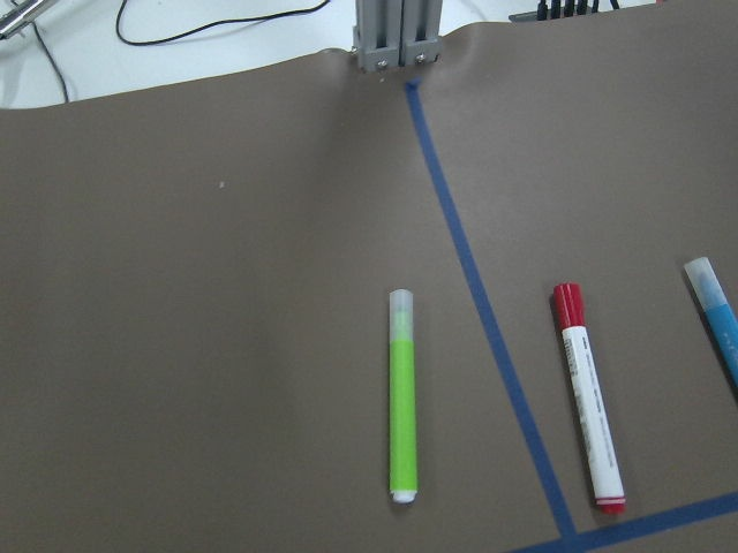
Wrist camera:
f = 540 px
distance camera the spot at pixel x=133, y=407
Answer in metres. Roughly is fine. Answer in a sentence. In camera coordinates, the spot at pixel x=133, y=407 has a depth of 0.34m.
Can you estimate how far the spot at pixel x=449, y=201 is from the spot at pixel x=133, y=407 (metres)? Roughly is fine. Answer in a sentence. The vector from the spot at pixel x=133, y=407 to the spot at pixel x=449, y=201 has a length of 0.26m.
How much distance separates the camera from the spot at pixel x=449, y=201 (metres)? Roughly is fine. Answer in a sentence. From where the picture was taken, the spot at pixel x=449, y=201 is about 0.40m away.
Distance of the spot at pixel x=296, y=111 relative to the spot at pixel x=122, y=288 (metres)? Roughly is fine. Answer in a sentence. Measured point to point, the spot at pixel x=122, y=288 and the spot at pixel x=296, y=111 are 0.19m apart.
